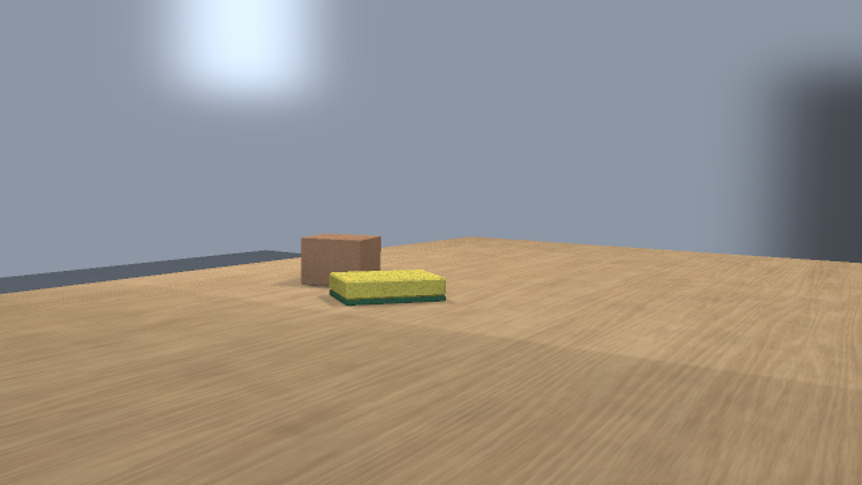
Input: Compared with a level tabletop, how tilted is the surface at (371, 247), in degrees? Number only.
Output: 90
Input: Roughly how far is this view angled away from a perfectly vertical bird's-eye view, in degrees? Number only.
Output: 85
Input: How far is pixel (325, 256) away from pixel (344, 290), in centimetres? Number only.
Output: 14
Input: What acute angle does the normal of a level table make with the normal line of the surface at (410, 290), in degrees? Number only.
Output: 88
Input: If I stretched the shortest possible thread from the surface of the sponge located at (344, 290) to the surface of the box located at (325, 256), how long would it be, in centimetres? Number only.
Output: 4
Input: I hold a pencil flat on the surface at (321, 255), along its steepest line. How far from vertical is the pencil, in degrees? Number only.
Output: 0
